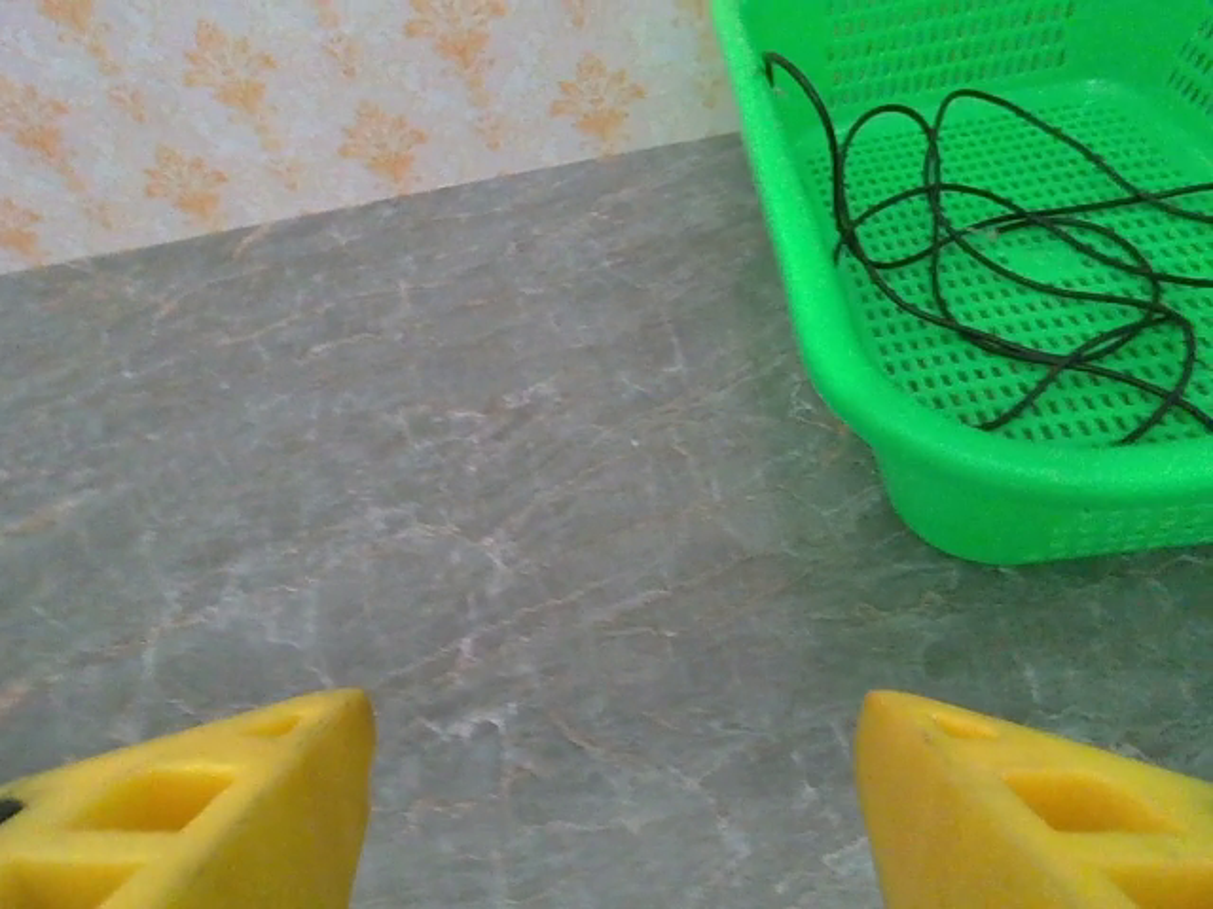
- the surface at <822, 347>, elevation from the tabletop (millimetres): 97
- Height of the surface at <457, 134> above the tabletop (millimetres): 31
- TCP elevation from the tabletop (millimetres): 149
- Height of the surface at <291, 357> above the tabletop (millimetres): 0
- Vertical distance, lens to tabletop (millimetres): 242
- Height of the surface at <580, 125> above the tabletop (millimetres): 21
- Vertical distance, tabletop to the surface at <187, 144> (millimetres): 60
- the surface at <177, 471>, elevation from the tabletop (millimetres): 0
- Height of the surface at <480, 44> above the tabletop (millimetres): 80
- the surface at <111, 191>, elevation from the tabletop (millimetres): 41
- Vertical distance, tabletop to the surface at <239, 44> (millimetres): 109
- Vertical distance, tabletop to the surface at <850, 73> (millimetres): 32
